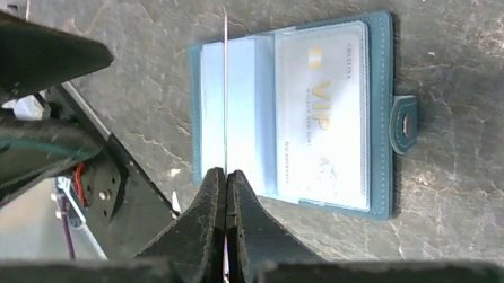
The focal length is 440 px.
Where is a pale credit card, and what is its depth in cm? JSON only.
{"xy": [322, 78], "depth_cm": 23.8}
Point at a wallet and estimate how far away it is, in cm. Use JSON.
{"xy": [318, 123], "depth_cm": 24.2}
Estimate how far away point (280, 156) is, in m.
0.26
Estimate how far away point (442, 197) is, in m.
0.20
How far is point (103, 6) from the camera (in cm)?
43.6
